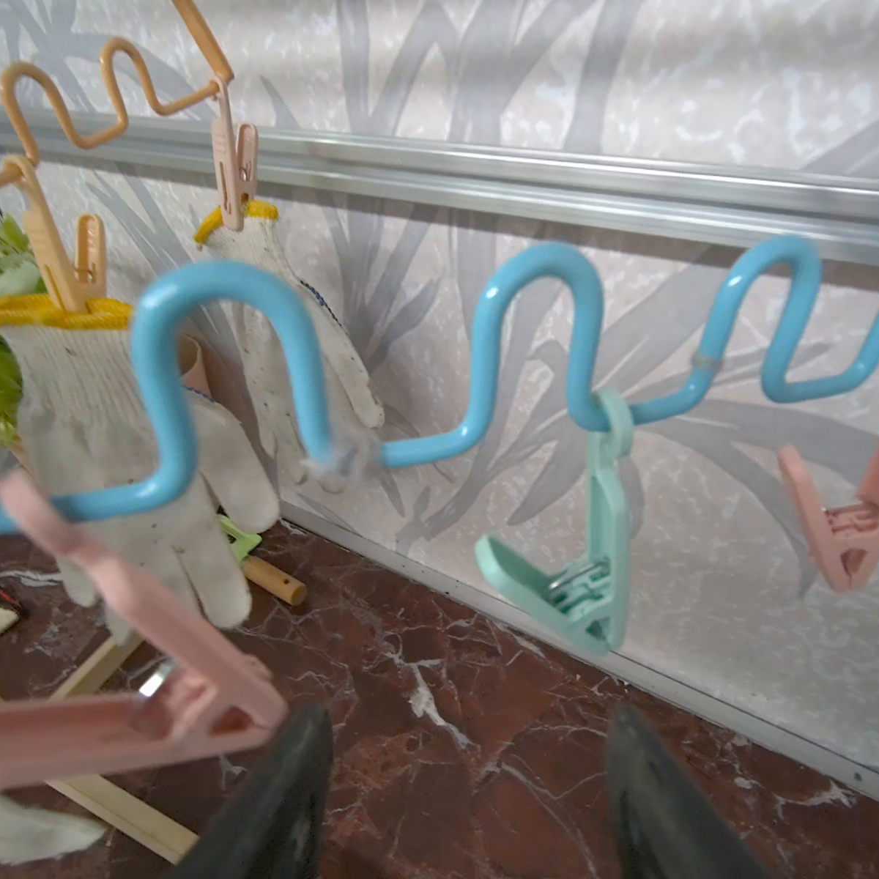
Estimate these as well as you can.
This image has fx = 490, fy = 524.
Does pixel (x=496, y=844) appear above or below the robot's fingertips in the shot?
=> below
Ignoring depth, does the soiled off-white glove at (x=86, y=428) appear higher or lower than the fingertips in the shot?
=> higher
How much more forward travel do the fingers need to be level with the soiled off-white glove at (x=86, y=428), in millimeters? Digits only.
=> 169
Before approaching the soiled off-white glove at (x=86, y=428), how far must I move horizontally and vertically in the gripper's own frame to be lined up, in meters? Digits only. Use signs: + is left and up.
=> 0.20, -0.02
